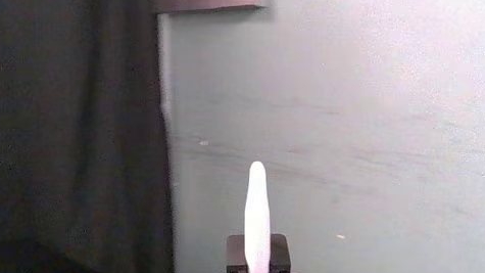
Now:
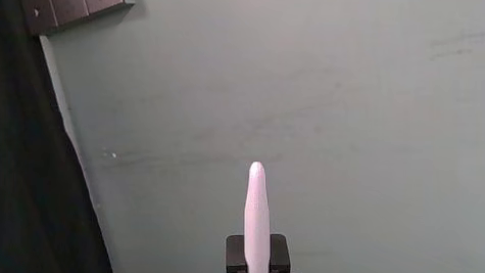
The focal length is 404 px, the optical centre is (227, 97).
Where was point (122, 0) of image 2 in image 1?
[255, 2]
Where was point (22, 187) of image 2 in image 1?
[115, 151]
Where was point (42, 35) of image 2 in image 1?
[163, 14]
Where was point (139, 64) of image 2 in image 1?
[251, 66]
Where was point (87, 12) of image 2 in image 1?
[215, 5]
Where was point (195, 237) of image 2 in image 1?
hidden
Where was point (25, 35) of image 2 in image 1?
[149, 11]
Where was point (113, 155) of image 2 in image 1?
[203, 143]
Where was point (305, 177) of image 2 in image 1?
[394, 219]
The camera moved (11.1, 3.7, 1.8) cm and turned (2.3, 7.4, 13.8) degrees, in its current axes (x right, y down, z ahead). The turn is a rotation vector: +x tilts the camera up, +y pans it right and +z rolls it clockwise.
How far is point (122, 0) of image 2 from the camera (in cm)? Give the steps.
Match in image 1: (255, 2)
Lens distortion: small
Without the rotation = (255, 2) rotated by (-2.3, -7.4, -13.8) degrees = (182, 21)
Shift in x = 182 − 122 = 60 px
Pixels from centre = 182 − 227 = -45 px
Depth = (focal length × move right − pixels from centre × move ahead) / shift = (404 × 11.1 − (-45) × 1.8) / 60 = (4484.4 − (-81)) / 60 = 4565.4 / 60 = 76.1 cm
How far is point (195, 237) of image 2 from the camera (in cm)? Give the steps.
Match in image 1: hidden, so can't triangulate
Estimated depth ≈ 84.3 cm
